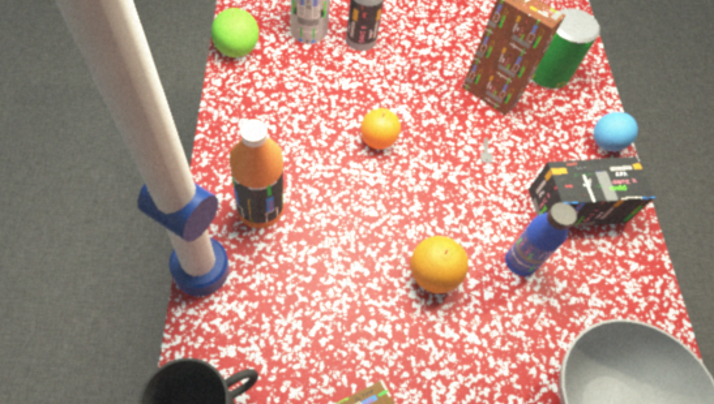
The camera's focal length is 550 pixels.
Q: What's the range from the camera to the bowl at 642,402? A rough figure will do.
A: ~70 cm
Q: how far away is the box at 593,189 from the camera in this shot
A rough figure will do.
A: ~78 cm
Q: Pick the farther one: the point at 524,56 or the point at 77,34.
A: The point at 524,56
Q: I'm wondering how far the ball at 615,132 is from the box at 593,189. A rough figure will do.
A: ~14 cm
